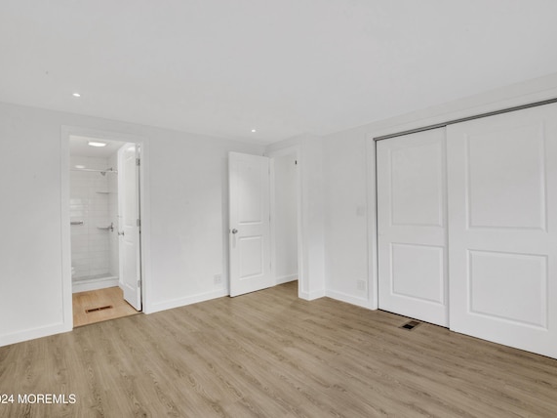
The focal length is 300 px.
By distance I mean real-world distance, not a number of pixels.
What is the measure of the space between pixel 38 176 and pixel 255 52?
104 inches

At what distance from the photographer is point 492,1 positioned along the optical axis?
155cm

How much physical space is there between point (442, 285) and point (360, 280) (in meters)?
1.02

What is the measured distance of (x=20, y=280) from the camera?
3.07m

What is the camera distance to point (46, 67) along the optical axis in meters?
2.31

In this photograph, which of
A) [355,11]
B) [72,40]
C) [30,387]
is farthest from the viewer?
[30,387]

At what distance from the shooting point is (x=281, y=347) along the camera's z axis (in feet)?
9.17

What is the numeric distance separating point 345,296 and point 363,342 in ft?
4.08

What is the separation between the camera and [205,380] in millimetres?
2289

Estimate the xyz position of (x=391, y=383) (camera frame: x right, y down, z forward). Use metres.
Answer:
(0.83, 1.27, 2.16)

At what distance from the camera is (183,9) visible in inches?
64.1

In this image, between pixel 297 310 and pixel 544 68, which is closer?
pixel 544 68

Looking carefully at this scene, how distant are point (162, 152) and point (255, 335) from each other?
8.30ft

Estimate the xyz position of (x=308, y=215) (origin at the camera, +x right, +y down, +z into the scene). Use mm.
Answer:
(428, 89, 4177)

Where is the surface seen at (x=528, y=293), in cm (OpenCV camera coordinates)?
(216, 73, 251)

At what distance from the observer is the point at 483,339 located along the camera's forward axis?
9.10 ft

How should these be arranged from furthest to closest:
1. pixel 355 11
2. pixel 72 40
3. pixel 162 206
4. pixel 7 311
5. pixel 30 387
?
pixel 162 206
pixel 7 311
pixel 30 387
pixel 72 40
pixel 355 11

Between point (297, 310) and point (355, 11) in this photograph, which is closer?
point (355, 11)

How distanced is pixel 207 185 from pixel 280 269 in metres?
1.93

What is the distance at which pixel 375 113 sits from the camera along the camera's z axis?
3.38m

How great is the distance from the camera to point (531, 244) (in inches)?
98.1

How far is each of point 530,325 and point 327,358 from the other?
1774 millimetres

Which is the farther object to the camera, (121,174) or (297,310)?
(121,174)
